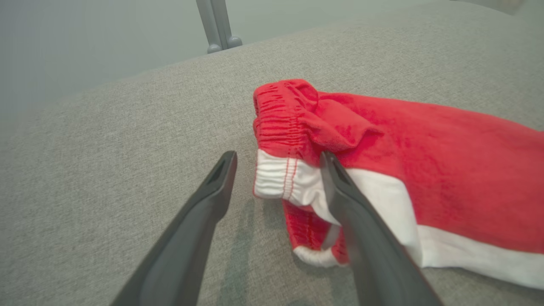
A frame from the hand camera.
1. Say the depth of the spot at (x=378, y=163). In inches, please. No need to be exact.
Maybe 4in.
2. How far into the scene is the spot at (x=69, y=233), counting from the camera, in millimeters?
The camera is 133mm from the spot at (x=69, y=233).
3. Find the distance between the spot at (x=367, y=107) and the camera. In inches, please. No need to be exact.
Roughly 5in.
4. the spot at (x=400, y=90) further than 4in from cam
Yes.
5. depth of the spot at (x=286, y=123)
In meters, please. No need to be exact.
I'd estimate 0.10m.
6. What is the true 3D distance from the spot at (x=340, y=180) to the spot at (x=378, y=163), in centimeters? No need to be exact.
Roughly 2cm.
